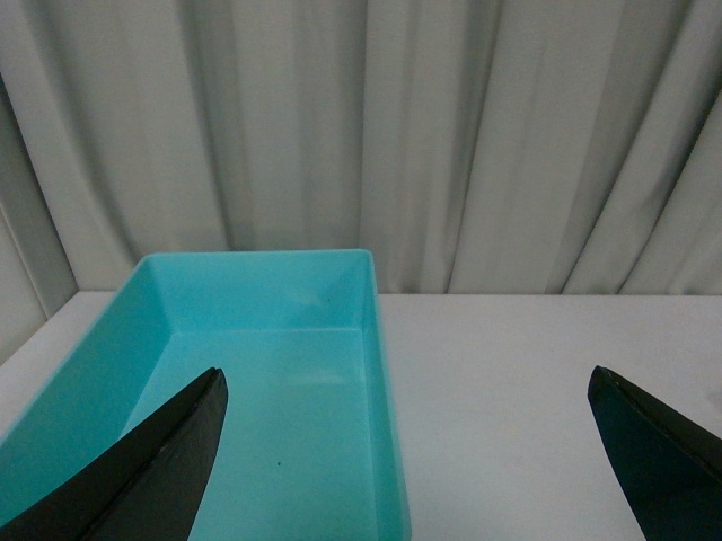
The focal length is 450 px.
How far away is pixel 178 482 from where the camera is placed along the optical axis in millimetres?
79

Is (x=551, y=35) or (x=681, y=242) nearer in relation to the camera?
(x=551, y=35)

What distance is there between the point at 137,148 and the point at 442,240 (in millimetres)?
358

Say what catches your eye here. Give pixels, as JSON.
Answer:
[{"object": "teal bin", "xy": [379, 371]}]

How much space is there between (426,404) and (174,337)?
287 millimetres

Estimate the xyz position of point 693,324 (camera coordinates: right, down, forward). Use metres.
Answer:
(0.409, 0.058, 0.548)

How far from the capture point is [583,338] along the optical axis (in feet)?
1.71

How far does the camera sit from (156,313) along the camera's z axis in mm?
476

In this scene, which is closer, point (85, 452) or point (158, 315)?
point (85, 452)

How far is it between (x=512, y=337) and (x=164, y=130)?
0.44 meters

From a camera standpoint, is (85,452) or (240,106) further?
(240,106)

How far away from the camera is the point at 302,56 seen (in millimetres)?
426

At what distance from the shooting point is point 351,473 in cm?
35.9

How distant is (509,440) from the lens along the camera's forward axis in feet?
1.29

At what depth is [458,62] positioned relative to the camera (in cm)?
42.4

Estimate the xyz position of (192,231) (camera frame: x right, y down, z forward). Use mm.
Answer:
(-196, -53, 525)

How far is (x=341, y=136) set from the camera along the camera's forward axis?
472 millimetres

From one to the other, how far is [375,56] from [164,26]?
0.641 feet
